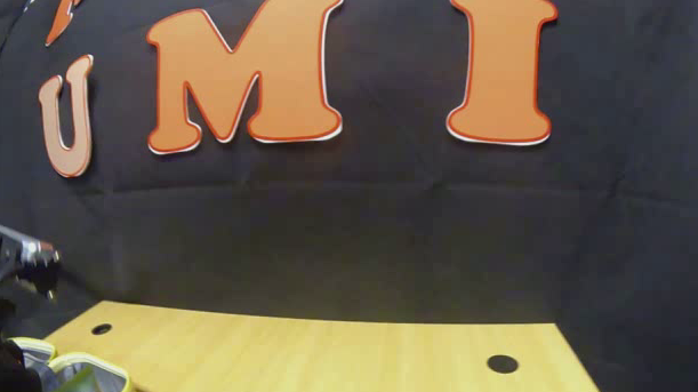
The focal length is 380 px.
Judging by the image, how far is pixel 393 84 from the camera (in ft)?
1.740

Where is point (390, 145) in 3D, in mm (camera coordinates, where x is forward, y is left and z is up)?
(558, -61, 89)

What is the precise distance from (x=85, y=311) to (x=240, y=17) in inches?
35.14

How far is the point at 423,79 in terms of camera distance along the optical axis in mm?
521

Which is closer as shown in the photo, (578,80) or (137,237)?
(578,80)

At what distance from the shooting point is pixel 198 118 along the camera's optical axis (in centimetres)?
58.2

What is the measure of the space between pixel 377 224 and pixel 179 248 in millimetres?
400

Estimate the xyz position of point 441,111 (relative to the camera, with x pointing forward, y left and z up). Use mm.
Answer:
(532, -133, 150)

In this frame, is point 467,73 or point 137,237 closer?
point 467,73

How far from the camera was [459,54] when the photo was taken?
0.502 metres

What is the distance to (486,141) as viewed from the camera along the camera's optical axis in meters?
0.533

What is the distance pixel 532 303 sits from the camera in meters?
0.600

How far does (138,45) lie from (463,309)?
0.856m

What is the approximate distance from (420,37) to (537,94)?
201 millimetres

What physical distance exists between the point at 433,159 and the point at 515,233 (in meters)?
0.200

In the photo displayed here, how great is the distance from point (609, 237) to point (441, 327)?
0.373m

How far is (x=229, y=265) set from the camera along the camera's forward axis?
0.672 metres

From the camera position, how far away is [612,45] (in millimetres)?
446

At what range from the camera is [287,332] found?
64.0 centimetres

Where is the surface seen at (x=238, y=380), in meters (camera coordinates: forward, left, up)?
(0.494, 0.187, -0.315)

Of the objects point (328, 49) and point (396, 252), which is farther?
point (396, 252)
